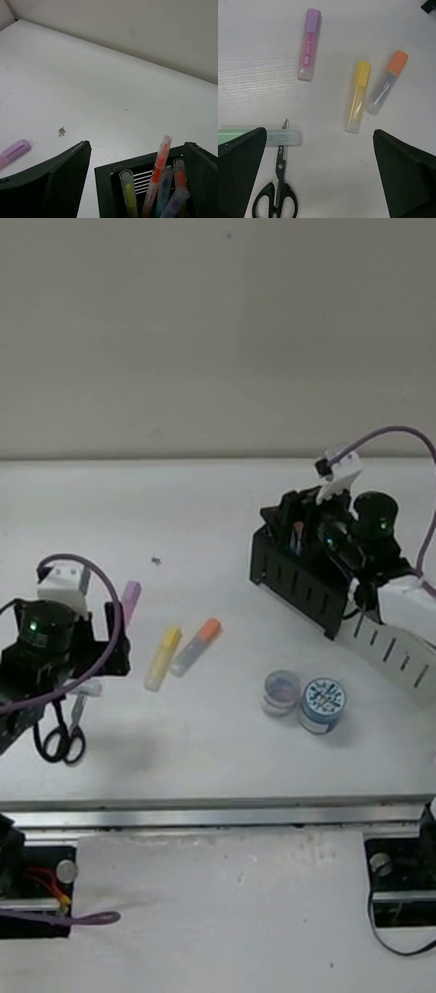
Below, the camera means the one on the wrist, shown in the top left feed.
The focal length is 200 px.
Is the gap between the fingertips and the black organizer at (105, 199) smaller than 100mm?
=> yes
